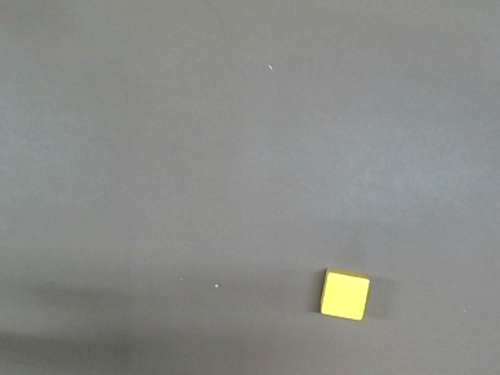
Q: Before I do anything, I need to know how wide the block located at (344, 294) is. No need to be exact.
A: 6 cm.
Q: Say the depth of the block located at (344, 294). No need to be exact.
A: 58 cm.
